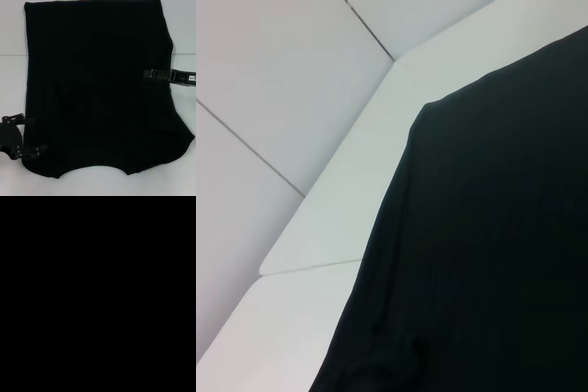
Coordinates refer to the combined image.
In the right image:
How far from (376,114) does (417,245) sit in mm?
468

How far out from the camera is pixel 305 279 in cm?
66.4

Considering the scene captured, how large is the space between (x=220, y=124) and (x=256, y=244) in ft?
0.67

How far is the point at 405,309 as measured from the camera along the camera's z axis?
0.46m

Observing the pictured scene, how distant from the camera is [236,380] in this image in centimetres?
60.5

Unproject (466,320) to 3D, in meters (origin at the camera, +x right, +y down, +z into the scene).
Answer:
(0.059, 0.100, 0.396)

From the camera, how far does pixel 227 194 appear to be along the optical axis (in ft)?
2.71

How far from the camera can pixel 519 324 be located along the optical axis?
1.168ft

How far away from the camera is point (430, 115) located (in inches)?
28.99

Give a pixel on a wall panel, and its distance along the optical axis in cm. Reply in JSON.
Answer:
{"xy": [238, 82], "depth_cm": 85.1}

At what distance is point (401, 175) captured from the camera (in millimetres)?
655

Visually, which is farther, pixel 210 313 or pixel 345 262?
pixel 210 313

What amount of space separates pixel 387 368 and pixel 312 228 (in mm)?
383

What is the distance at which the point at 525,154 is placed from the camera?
495 mm

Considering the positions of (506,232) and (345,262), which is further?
(345,262)

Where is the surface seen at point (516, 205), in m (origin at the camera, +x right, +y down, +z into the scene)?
(0.115, 0.009, 0.450)

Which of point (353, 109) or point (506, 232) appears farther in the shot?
point (353, 109)

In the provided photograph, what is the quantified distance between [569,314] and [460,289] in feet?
0.37
